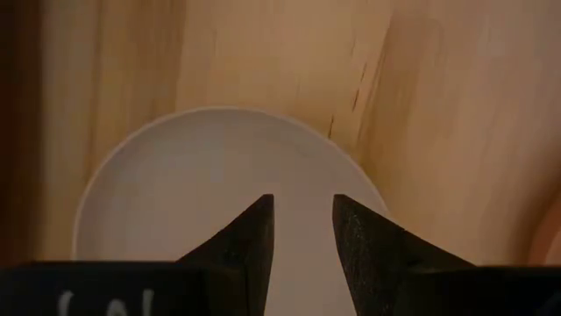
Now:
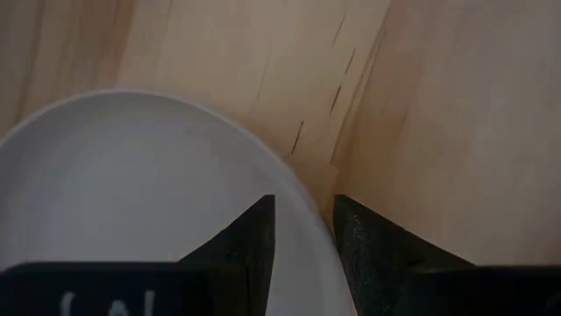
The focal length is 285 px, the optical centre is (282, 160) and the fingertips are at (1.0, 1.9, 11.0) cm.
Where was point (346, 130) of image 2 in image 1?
[366, 121]
